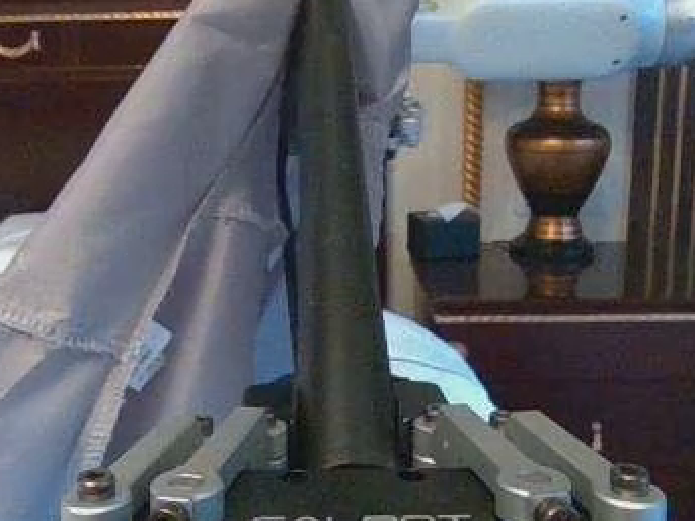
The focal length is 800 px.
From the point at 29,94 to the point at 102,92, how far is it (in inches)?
6.65

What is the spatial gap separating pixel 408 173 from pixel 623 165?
50.3 cm

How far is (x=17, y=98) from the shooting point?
1766 mm

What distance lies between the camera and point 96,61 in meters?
1.755

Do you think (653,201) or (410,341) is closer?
(410,341)

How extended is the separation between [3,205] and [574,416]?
1.331 metres

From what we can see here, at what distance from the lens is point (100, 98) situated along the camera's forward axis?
177.6cm

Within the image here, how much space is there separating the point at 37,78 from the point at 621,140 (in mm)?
1360

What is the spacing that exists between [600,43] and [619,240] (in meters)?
1.366

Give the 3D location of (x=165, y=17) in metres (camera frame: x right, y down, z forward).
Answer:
(-0.408, -0.544, 1.735)

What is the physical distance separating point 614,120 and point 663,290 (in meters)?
0.545

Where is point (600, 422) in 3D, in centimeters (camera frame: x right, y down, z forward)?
(45.1, 28.9, 147.9)

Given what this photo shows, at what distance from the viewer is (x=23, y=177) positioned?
5.947 ft

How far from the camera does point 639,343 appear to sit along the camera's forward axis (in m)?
1.445

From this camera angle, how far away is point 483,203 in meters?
1.921

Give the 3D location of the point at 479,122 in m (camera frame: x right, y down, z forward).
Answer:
(0.306, -0.324, 1.878)

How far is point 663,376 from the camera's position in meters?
1.460

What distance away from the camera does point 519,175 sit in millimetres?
1671

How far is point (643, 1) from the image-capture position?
25.76 inches
